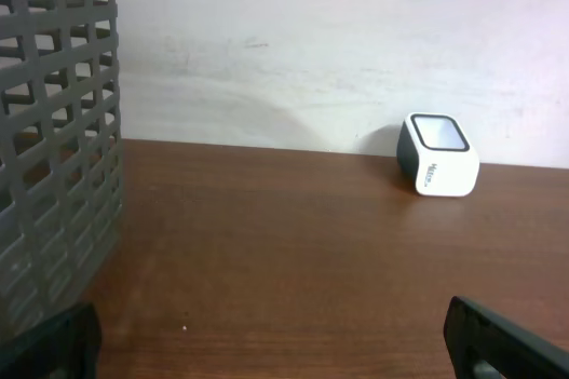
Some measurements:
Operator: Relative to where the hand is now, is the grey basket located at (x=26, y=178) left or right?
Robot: Left.
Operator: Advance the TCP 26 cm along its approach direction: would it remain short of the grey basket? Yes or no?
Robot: No.
